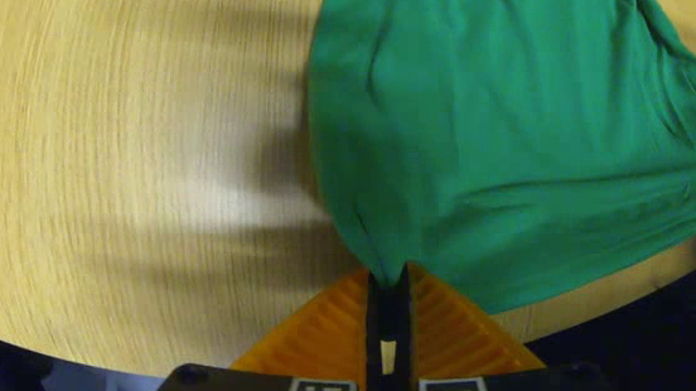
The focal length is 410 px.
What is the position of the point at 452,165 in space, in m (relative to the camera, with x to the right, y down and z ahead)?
(0.059, -0.018, 0.225)

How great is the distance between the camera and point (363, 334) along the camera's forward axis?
110mm

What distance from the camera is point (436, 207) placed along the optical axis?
22.1cm

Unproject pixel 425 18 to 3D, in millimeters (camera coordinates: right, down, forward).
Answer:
(46, -122, 220)

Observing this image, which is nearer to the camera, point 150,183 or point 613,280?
point 150,183

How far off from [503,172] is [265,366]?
19.1 centimetres

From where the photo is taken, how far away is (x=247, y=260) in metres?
0.213

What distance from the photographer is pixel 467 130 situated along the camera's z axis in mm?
227

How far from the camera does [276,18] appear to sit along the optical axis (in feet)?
0.669

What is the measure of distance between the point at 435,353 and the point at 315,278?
12.8 cm

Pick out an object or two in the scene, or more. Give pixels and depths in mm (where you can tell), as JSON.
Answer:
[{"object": "green shirt", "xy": [501, 76], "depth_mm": 230}, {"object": "round wooden table", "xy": [95, 64]}]

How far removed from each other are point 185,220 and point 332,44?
0.136 metres

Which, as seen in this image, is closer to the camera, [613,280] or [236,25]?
[236,25]

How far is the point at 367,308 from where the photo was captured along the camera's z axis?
12.5 cm

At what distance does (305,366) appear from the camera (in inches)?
3.69

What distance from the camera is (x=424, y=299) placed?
0.130 m

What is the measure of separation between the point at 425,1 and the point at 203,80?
0.477ft
